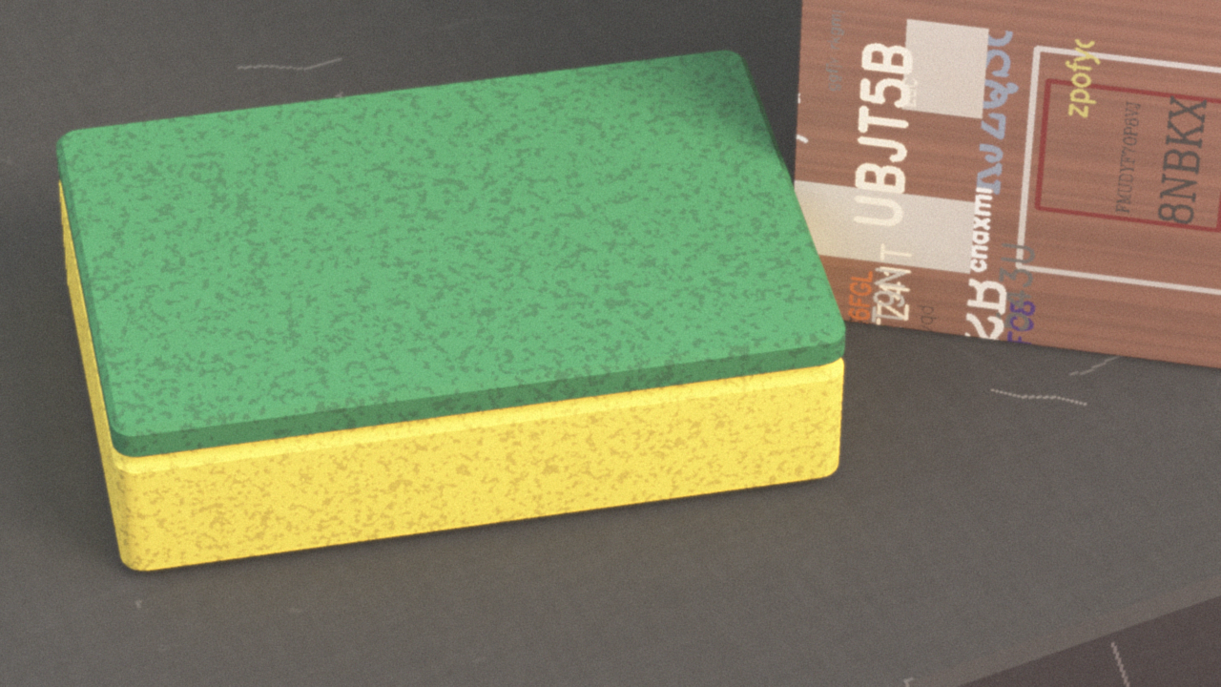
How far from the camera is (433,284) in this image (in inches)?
27.40

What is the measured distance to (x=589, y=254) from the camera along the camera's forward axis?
701mm

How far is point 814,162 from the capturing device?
71.5cm

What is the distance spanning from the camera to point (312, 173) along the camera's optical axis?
2.344 feet

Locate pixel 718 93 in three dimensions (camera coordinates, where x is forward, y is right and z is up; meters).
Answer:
(0.729, 0.016, 0.037)

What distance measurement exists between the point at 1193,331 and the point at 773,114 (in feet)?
0.28

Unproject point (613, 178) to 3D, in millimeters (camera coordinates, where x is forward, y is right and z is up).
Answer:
(714, 0, 24)

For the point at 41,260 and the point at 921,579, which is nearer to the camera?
the point at 921,579

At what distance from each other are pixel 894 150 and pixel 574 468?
6.7 cm

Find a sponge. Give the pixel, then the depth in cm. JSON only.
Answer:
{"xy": [445, 308], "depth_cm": 69.2}

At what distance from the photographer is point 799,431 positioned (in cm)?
69.9

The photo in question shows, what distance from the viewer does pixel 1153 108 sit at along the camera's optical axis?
2.285 feet

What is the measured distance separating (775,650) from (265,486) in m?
0.07

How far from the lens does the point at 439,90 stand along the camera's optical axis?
0.73 meters

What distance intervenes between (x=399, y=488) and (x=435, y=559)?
0.01 metres

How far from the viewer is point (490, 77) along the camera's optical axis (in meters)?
0.78
